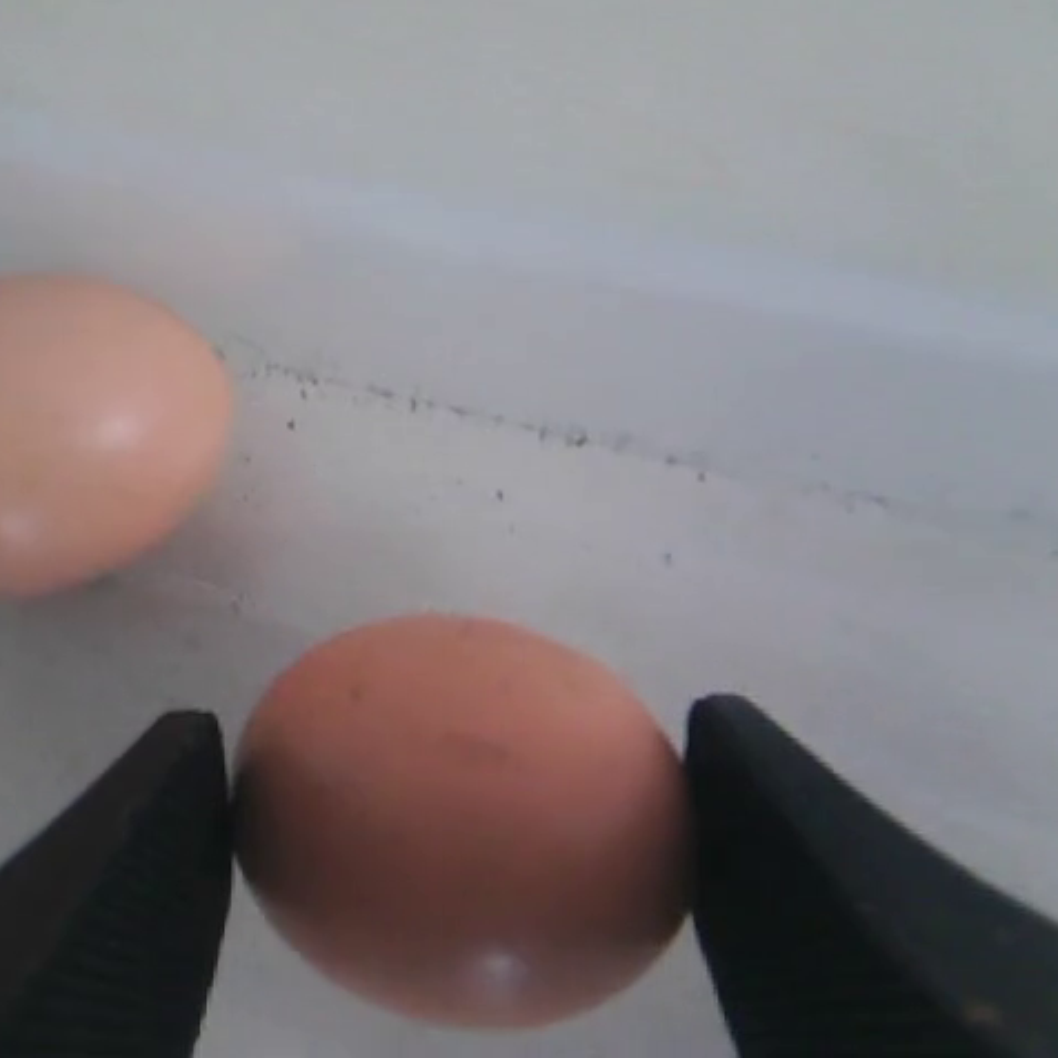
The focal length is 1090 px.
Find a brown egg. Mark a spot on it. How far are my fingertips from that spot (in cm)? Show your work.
Where the fingertips would meet: at (453, 786), depth ≈ 12.0 cm
Brown egg: at (465, 803), depth ≈ 9.3 cm
Forward = object depth − fingertip depth = 9.3 − 12.0 = -2.7 cm
Right of the fingertips ≈ 0.1 cm
Down from the fingertips ≈ -0.6 cm
Total distance = √(forward² + right² + down²) = √((-2.7)² + 0.1² + (-0.6)²) = 2.8 cm
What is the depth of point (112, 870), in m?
0.08
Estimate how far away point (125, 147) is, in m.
0.18
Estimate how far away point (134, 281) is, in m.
0.18
